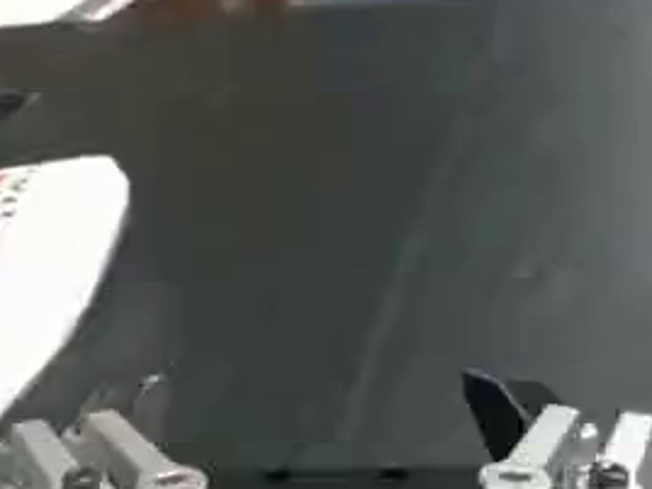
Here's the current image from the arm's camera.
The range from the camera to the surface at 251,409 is 12 inches.
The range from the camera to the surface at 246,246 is 16 inches.
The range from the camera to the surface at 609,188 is 15 inches.
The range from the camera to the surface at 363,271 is 15 inches.
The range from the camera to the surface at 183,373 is 13 inches.
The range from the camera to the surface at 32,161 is 21 inches.
